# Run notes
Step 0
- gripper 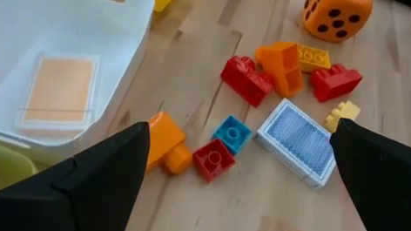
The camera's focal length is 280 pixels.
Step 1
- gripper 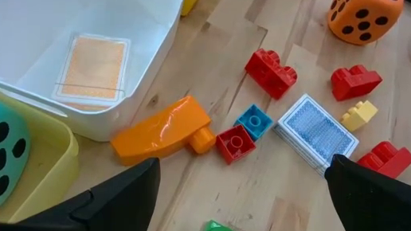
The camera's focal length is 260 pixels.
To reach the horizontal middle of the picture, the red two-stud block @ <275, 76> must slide left.
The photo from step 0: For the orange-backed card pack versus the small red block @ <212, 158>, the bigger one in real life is the orange-backed card pack.
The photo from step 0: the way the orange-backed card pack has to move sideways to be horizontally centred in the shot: right.
